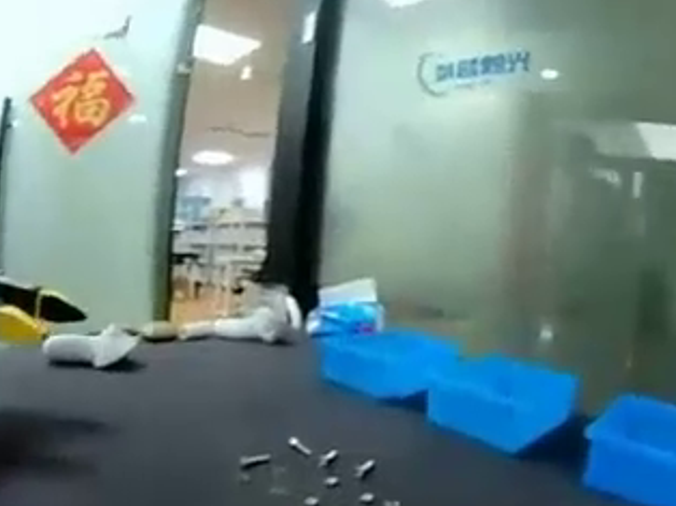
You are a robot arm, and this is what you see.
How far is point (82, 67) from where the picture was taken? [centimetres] 157.3 centimetres
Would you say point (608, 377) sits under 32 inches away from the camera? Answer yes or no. yes
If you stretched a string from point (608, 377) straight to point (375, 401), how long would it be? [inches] 13.9 inches
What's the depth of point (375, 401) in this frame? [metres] 0.492 metres
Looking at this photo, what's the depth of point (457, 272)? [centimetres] 78.1 centimetres
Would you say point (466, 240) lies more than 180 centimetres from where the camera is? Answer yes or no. no
